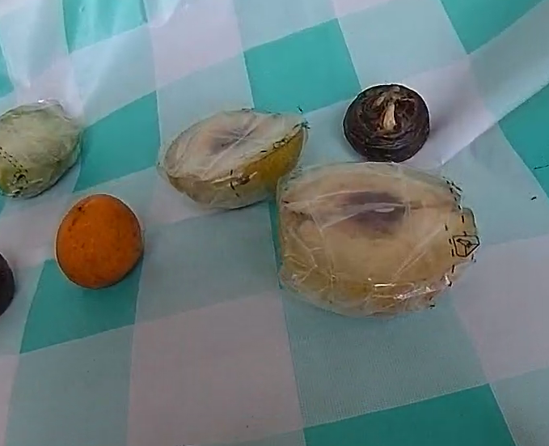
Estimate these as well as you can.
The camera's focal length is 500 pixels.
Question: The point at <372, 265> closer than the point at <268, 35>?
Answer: yes

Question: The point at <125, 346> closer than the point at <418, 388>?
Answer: no

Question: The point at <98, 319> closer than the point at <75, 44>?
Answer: yes

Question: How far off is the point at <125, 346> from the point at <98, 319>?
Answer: 22 millimeters

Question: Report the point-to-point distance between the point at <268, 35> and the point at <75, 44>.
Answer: 135 millimeters

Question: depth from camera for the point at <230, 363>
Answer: 158 millimeters

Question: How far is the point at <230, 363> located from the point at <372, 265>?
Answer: 58 millimeters

